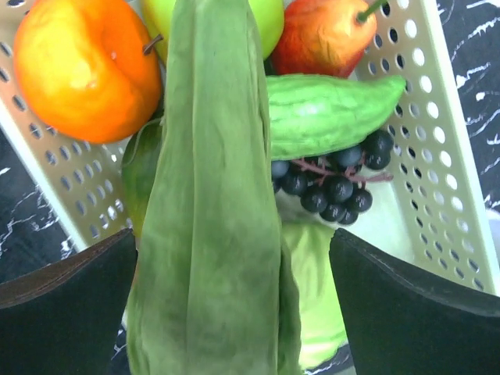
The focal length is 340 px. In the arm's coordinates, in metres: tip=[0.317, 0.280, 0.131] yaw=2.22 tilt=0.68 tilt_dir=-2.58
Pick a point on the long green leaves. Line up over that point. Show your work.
Long green leaves: pixel (217, 212)
Spot straight below the gripper: (232, 234)
Offset right in the picture ~ -0.007 m
Offset up in the picture ~ 0.018 m
Picture right, in the arm's axes = (cos(yaw), sin(yaw)) = (cos(2.22), sin(2.22)) = (-0.605, 0.797)
Picture up, in the arm's axes = (-sin(yaw), cos(yaw)) = (-0.797, -0.605)
Move = offset right * picture right + offset up * picture up = -0.007 * (-0.605, 0.797) + 0.018 * (-0.797, -0.605) = (-0.010, -0.016) m
Target = tip + move = (0.317, 0.280) + (-0.010, -0.016) = (0.307, 0.264) m
Distance to move = sqrt((-0.010)**2 + (-0.016)**2) = 0.019 m
Lined up before moving (within 0.02 m)? 0.019 < 0.02, so yes
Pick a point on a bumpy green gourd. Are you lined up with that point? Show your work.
Bumpy green gourd: pixel (327, 113)
Spot straight below the gripper: (232, 234)
Offset right in the picture ~ 0.052 m
Offset up in the picture ~ 0.054 m
Picture right, in the arm's axes = (cos(yaw), sin(yaw)) = (cos(2.22), sin(2.22)) = (-0.605, 0.797)
Picture up, in the arm's axes = (-sin(yaw), cos(yaw)) = (-0.797, -0.605)
Move = offset right * picture right + offset up * picture up = 0.052 * (-0.605, 0.797) + 0.054 * (-0.797, -0.605) = (-0.074, 0.009) m
Target = tip + move = (0.317, 0.280) + (-0.074, 0.009) = (0.243, 0.289) m
Distance to move = sqrt((-0.074)**2 + 0.009**2) = 0.075 m
Lined up (within 0.02 m)? 0.075 >= 0.02, so no
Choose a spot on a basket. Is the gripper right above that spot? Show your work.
Basket: pixel (444, 156)
Spot straight below the gripper: (232, 234)
Offset right in the picture ~ 0.127 m
Offset up in the picture ~ 0.029 m
Picture right, in the arm's axes = (cos(yaw), sin(yaw)) = (cos(2.22), sin(2.22)) = (-0.605, 0.797)
Picture up, in the arm's axes = (-sin(yaw), cos(yaw)) = (-0.797, -0.605)
Move = offset right * picture right + offset up * picture up = 0.127 * (-0.605, 0.797) + 0.029 * (-0.797, -0.605) = (-0.100, 0.084) m
Target = tip + move = (0.317, 0.280) + (-0.100, 0.084) = (0.217, 0.364) m
Distance to move = sqrt((-0.100)**2 + 0.084**2) = 0.131 m
Lined up (within 0.02 m)? 0.131 >= 0.02, so no
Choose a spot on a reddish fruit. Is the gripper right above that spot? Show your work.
Reddish fruit: pixel (322, 35)
Spot straight below the gripper: (232, 234)
Offset right in the picture ~ 0.050 m
Offset up in the picture ~ 0.093 m
Picture right, in the arm's axes = (cos(yaw), sin(yaw)) = (cos(2.22), sin(2.22)) = (-0.605, 0.797)
Picture up, in the arm's axes = (-sin(yaw), cos(yaw)) = (-0.797, -0.605)
Move = offset right * picture right + offset up * picture up = 0.050 * (-0.605, 0.797) + 0.093 * (-0.797, -0.605) = (-0.104, -0.016) m
Target = tip + move = (0.317, 0.280) + (-0.104, -0.016) = (0.213, 0.264) m
Distance to move = sqrt((-0.104)**2 + (-0.016)**2) = 0.105 m
Lined up (within 0.02 m)? 0.105 >= 0.02, so no
